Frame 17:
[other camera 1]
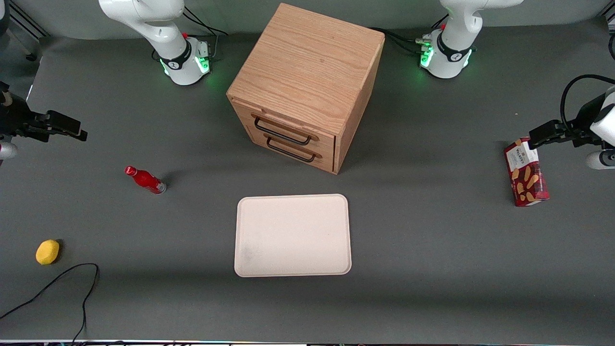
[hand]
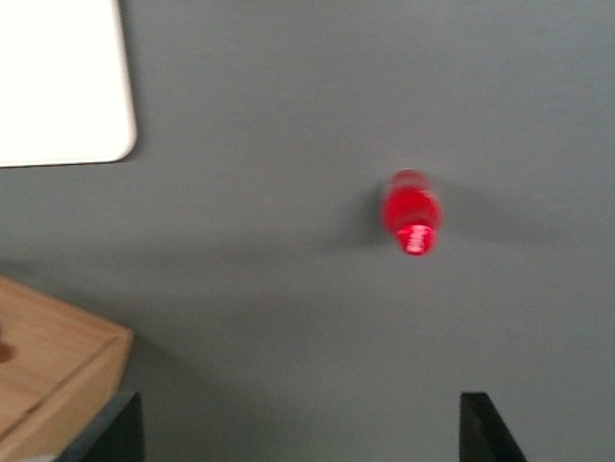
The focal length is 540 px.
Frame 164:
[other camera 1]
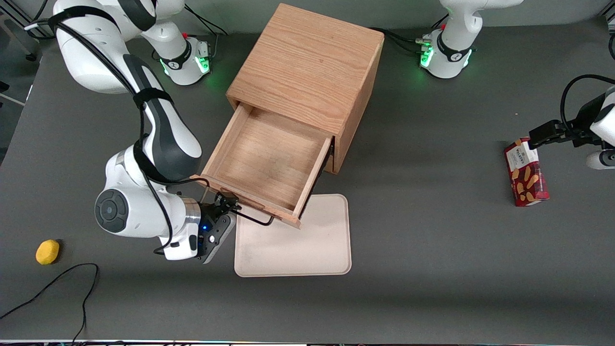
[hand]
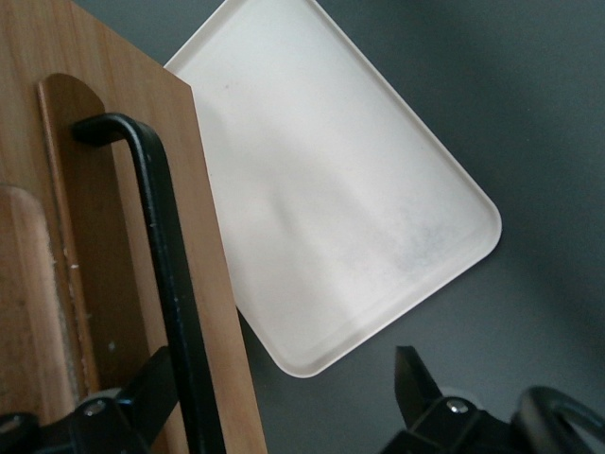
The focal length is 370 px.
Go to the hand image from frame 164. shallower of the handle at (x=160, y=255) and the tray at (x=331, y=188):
the handle
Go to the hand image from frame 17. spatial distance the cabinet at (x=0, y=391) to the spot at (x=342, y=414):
38.2 centimetres
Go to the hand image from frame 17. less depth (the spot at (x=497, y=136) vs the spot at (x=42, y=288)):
the spot at (x=497, y=136)
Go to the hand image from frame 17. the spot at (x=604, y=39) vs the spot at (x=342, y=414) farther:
the spot at (x=342, y=414)
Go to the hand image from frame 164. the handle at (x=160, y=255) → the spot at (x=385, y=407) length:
32.6 centimetres
